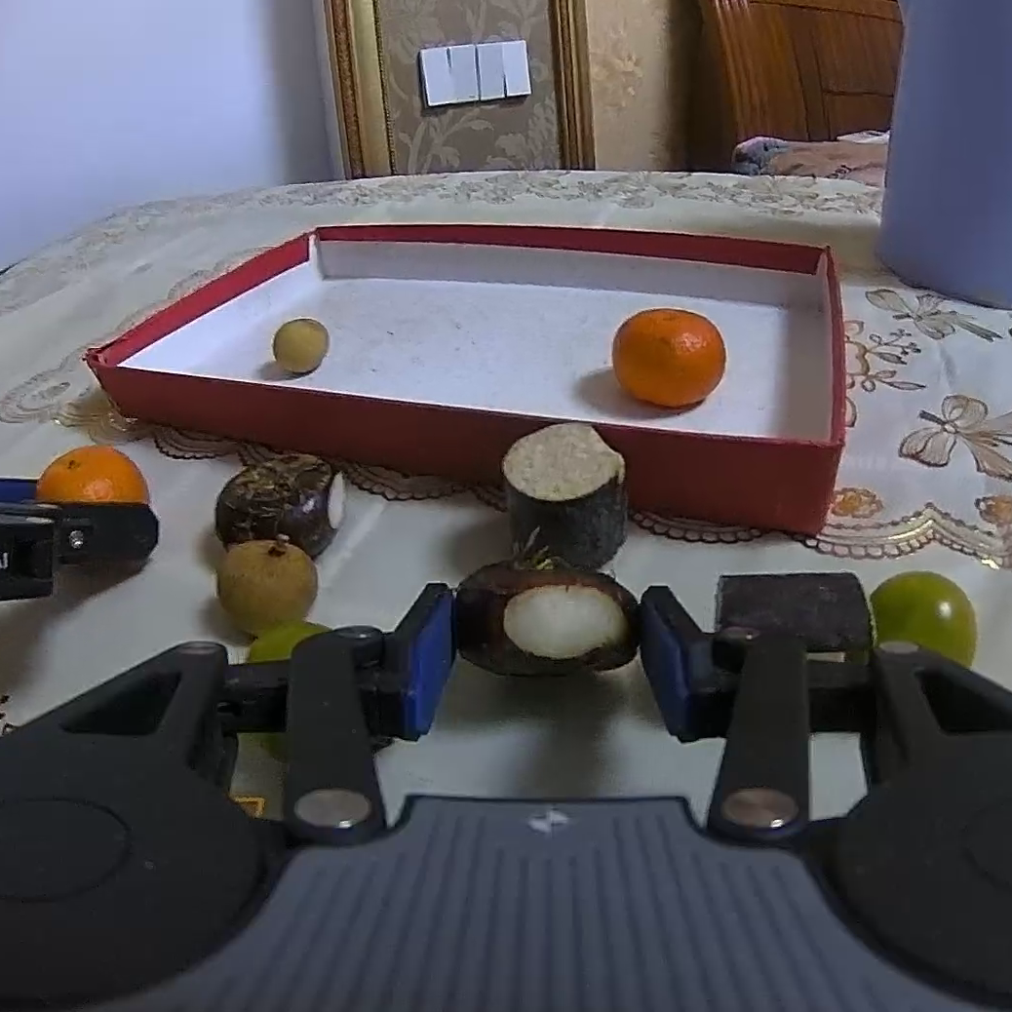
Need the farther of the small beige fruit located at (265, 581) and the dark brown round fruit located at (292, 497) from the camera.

dark brown round fruit

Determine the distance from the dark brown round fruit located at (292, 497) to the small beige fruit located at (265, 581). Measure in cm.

3.6

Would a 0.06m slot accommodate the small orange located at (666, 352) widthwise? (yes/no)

yes

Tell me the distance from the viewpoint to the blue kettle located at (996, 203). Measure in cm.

34.4

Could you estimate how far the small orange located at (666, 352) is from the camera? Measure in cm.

26.8

